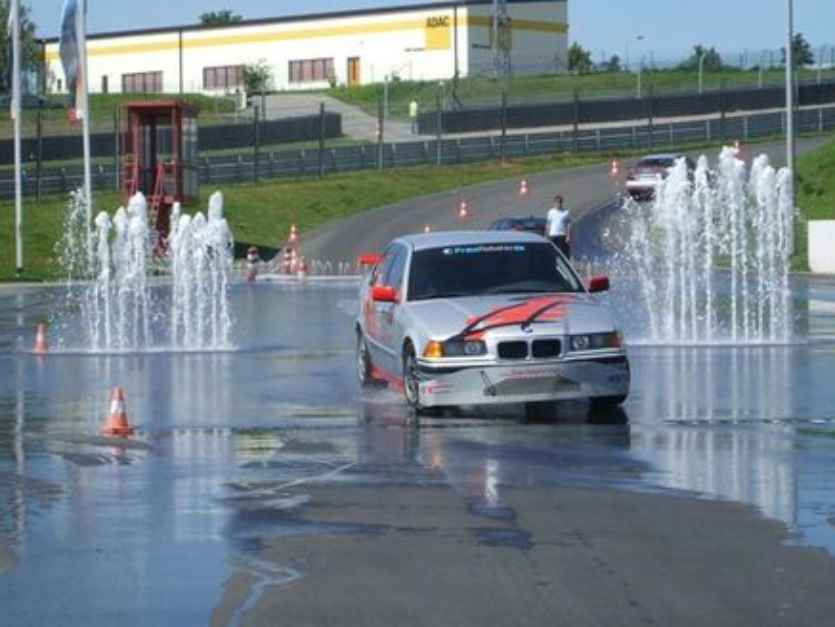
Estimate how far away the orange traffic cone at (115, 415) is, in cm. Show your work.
Edges: (120, 387), (116, 436)
True size ≈ 39.0 cm
Apparent size = √((120 − 116)² + (436 − 387)²) = 49 px
Focal length ≈ 1890 px
Distance from the camera = focal length × true size ÷ apparent size = 1890 × 39.0 ÷ 49 = 1504.3 cm
